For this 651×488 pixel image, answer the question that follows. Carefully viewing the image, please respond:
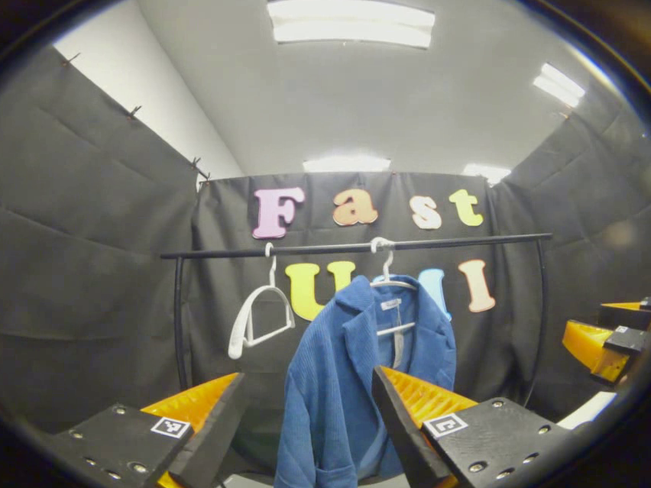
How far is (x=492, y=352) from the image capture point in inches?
33.71

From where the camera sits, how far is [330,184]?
1363 millimetres

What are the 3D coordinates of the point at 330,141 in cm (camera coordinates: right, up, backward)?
(7.6, 136.9, -265.4)

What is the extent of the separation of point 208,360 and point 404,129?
2.811m

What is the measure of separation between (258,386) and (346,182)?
4.194 feet

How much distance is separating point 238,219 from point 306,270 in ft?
1.591

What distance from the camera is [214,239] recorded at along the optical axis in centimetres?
115.6

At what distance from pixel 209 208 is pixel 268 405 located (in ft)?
3.859

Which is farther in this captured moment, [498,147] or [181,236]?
[498,147]

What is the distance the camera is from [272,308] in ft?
3.347

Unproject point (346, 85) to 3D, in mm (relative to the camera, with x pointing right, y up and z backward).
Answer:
(222, 1624, -1762)

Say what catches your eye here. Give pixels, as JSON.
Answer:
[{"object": "empty hanger", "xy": [259, 314]}]

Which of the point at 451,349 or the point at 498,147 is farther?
the point at 498,147

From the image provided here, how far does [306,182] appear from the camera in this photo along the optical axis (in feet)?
4.458

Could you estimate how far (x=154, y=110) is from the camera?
3.856 ft

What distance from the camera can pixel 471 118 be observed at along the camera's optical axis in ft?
6.112

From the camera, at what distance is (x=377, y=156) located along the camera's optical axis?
2.856 metres

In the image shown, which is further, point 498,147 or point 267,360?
point 498,147
